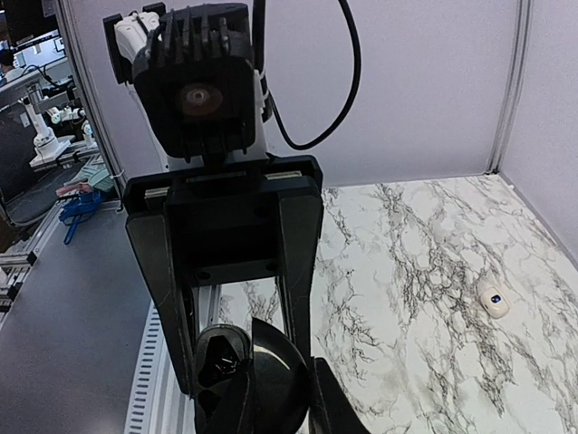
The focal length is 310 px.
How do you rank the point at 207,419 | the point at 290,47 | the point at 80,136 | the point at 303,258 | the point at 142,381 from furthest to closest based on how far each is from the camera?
the point at 80,136
the point at 290,47
the point at 142,381
the point at 303,258
the point at 207,419

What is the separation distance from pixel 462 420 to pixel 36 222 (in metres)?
1.899

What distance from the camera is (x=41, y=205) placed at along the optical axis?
136.2cm

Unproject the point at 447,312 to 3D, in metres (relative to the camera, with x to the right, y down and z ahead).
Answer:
(0.250, 0.150, 0.434)

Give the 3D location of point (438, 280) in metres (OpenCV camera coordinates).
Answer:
(0.254, 0.108, 0.483)

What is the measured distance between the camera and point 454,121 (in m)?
0.700

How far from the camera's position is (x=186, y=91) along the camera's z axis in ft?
0.271

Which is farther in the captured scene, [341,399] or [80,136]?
[80,136]

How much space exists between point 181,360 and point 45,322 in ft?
1.873

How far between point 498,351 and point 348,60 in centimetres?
60.5

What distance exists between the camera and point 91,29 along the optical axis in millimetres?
483

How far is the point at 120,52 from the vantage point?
0.348 metres

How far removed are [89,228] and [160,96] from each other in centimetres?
74.1

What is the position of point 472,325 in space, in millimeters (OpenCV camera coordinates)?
(285, 168, 407)

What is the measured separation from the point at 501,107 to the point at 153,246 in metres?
0.903

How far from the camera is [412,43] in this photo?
0.571m

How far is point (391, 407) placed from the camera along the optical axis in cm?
33.5

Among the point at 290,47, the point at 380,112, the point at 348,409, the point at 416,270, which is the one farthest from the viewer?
the point at 380,112

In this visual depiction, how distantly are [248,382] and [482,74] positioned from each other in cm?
83.8

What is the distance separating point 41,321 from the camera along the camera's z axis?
453mm

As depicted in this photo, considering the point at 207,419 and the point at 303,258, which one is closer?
the point at 207,419

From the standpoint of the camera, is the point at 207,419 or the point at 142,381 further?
the point at 142,381

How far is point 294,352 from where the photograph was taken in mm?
92
